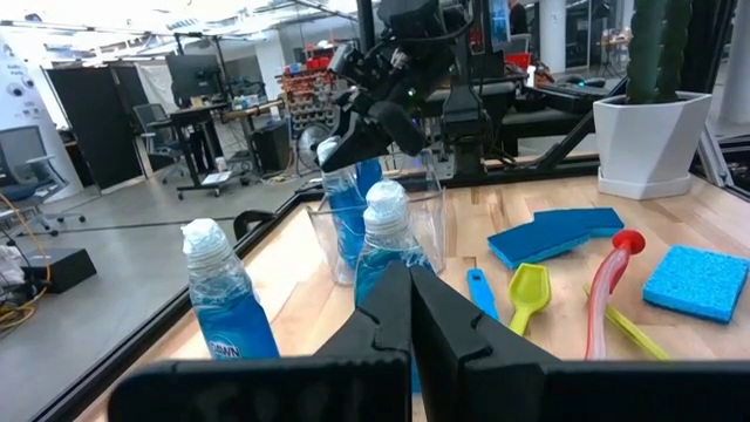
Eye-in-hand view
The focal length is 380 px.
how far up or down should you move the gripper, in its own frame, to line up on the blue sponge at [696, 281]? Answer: Should be 11.6 centimetres down.
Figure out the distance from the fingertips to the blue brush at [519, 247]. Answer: 36.8 centimetres away.
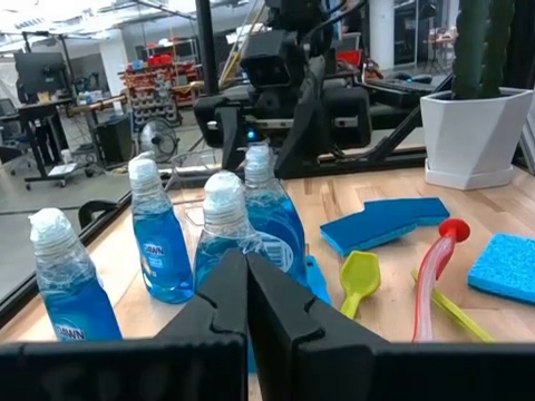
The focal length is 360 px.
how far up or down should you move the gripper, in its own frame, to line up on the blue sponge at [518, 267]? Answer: Should be 11.6 centimetres down.
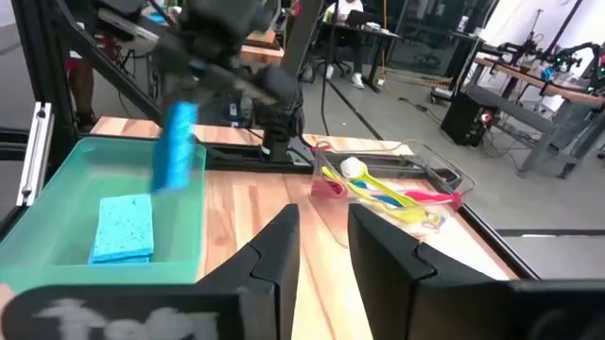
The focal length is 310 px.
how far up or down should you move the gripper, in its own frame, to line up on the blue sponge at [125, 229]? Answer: Should be 14.9 centimetres down.
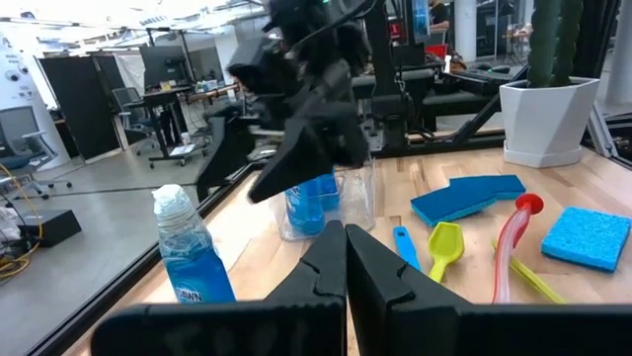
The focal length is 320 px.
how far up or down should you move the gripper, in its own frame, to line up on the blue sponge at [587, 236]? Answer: Should be 11.6 centimetres down.
